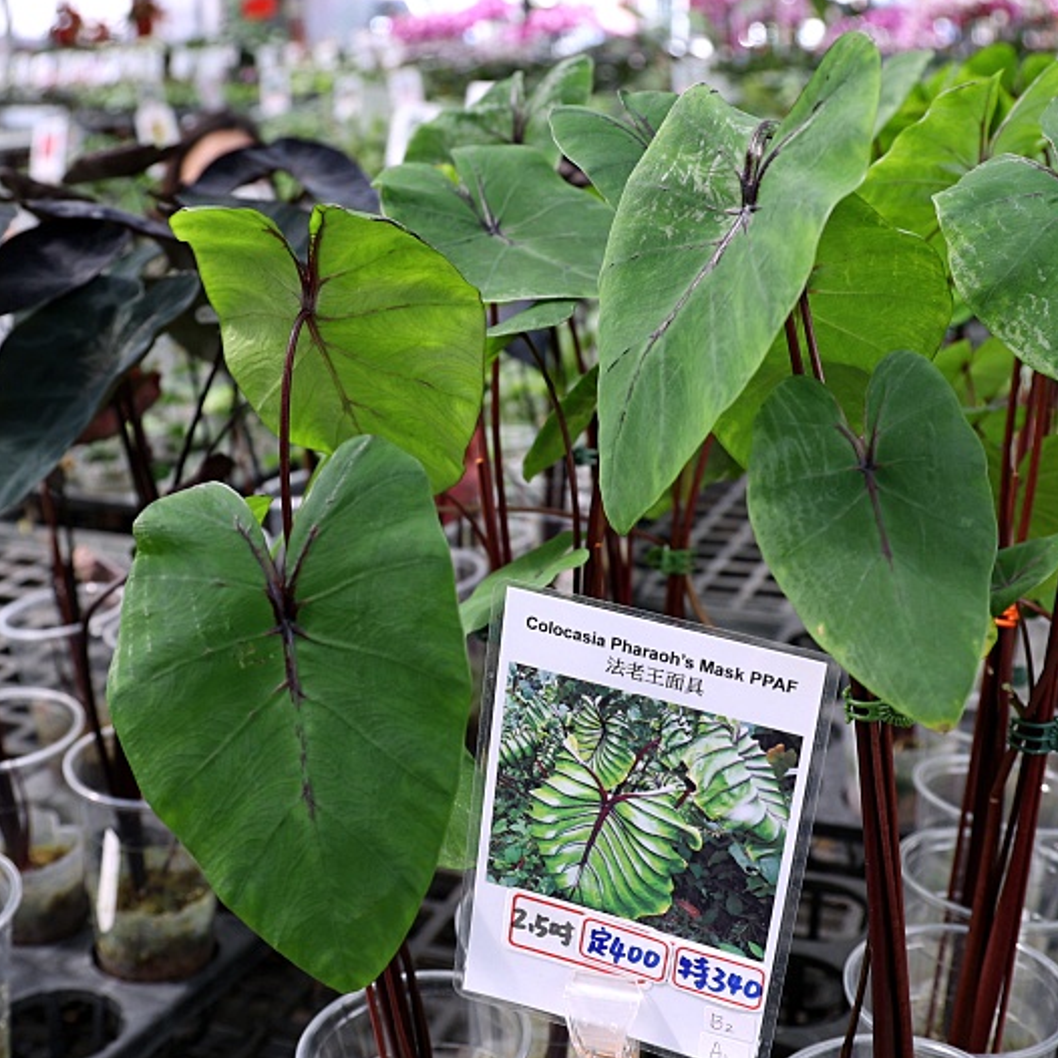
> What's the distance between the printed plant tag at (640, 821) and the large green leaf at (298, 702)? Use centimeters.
about 11.7cm
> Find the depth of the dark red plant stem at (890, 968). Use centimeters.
about 62.2cm
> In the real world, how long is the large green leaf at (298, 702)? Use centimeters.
about 14.4cm
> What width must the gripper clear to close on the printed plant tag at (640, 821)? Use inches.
about 3.8in
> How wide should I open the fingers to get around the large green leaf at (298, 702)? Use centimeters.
about 9.8cm
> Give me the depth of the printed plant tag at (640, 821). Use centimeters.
about 58.5cm
